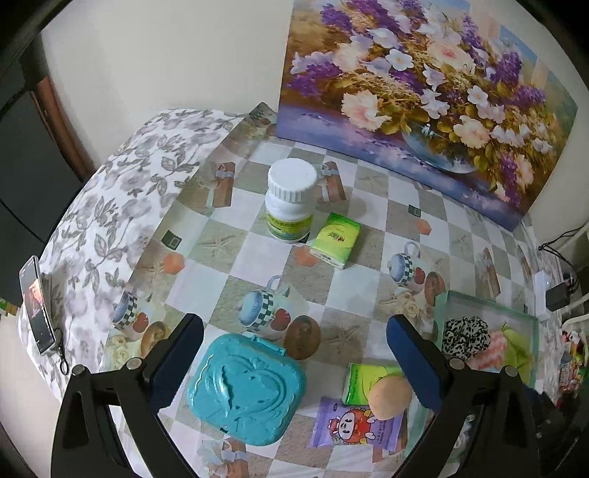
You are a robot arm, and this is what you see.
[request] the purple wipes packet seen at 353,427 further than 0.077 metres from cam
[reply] yes
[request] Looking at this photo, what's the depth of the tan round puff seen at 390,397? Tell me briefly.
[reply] 0.181 metres.
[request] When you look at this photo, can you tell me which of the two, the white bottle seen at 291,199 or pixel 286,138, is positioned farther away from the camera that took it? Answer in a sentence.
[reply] My answer is pixel 286,138.
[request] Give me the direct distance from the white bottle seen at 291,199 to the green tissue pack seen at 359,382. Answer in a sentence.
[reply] My estimate is 0.204 metres.
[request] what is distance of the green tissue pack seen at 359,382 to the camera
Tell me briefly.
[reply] Maybe 0.202 metres.
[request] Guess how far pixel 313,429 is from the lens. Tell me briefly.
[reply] Somewhere near 0.195 metres.
